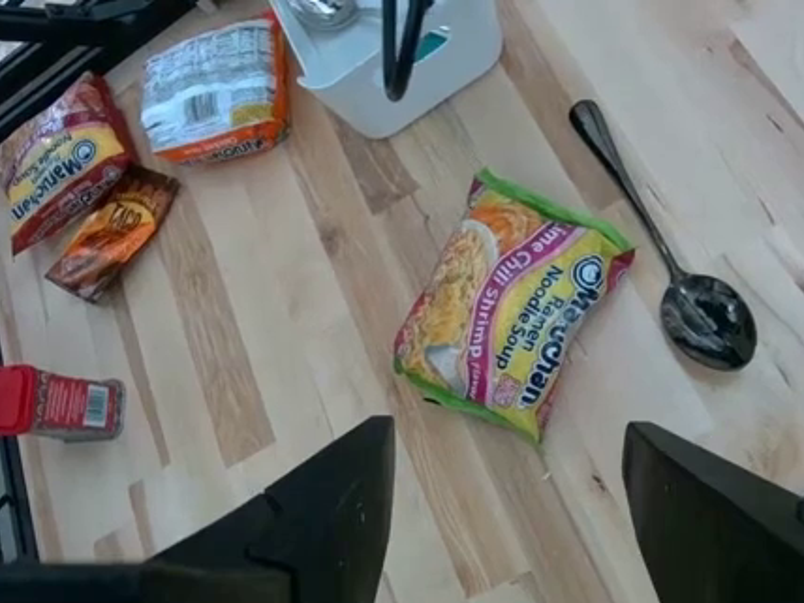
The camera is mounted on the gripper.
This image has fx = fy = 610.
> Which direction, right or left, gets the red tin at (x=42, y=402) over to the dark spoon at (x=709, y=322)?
right
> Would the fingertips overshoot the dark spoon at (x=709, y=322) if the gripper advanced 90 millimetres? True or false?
false
